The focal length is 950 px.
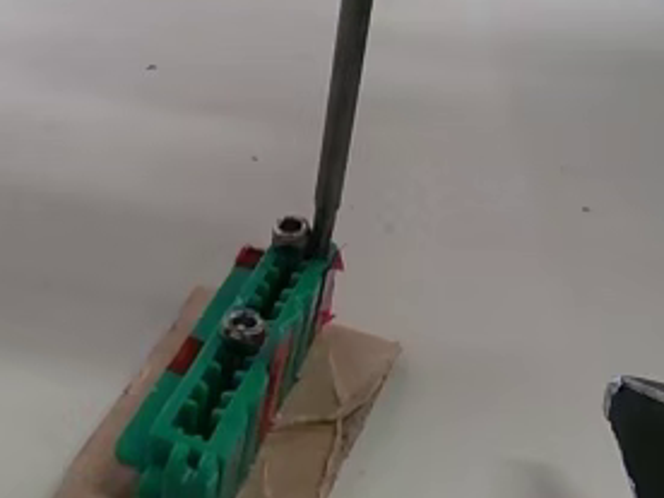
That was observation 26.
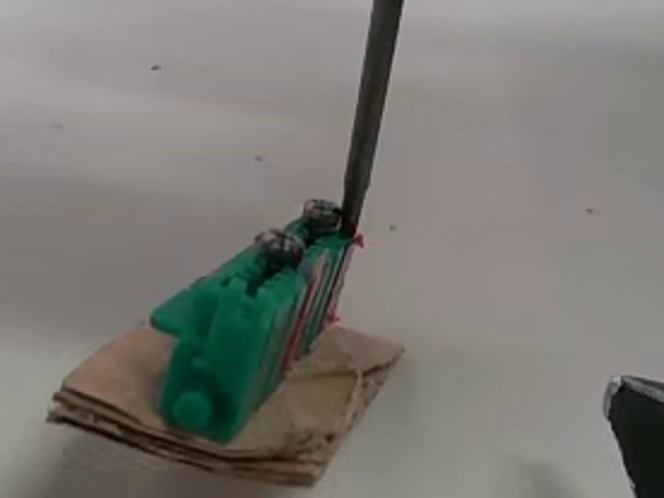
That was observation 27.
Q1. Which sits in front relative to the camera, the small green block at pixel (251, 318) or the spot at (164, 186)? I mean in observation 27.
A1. the small green block at pixel (251, 318)

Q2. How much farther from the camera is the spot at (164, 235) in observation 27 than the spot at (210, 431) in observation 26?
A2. 1.9 inches

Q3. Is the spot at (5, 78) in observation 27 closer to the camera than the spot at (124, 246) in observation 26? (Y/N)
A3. N

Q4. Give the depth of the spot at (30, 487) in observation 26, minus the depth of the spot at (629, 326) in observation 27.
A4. -1.5 inches

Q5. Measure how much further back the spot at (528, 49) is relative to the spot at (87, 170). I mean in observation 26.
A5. 2.4 inches

